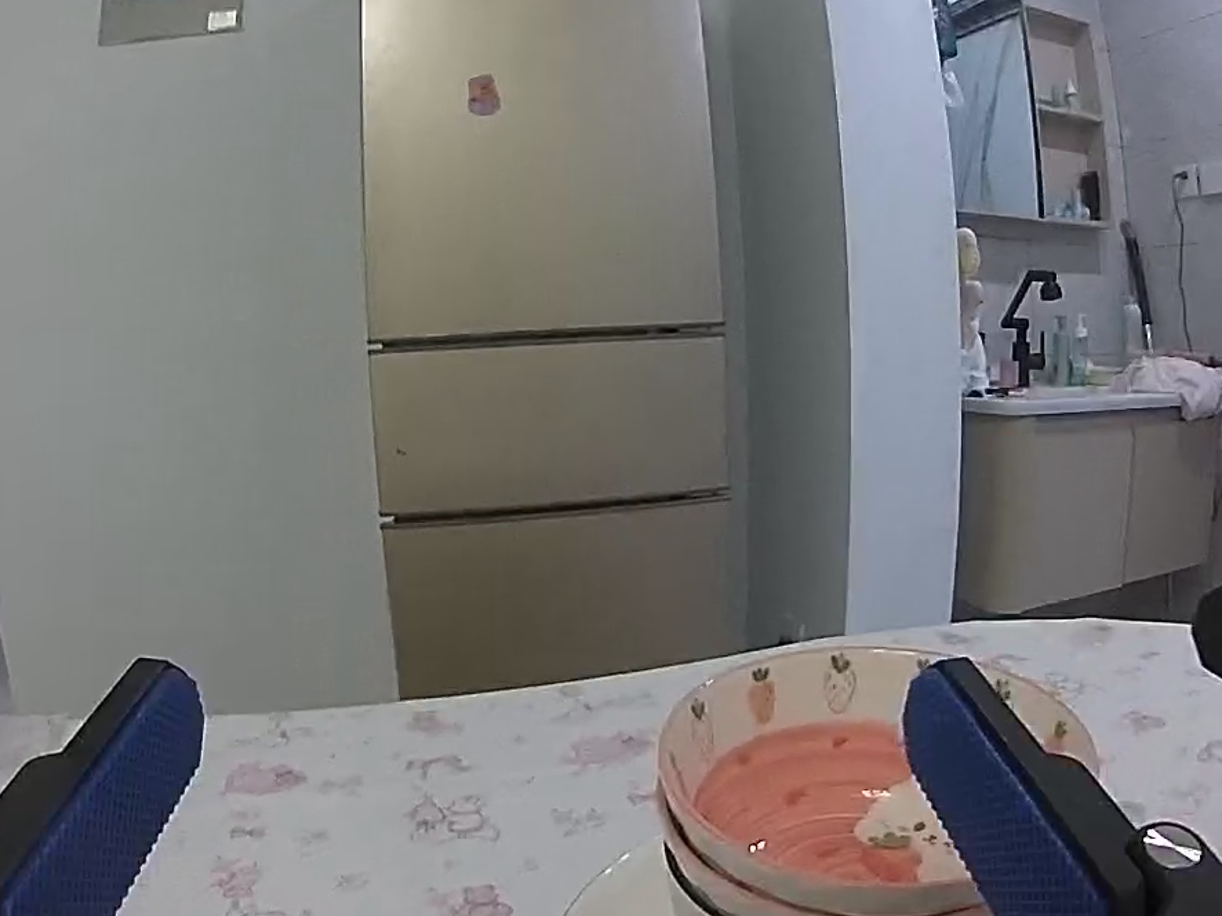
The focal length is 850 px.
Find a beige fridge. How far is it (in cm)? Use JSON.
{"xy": [544, 293], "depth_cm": 118.8}
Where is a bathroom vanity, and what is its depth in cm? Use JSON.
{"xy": [1088, 491], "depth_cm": 146.3}
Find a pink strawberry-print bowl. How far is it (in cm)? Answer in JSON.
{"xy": [781, 766], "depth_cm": 25.2}
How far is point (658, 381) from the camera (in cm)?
122.6
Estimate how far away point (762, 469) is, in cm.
175.9
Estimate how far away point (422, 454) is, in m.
1.180
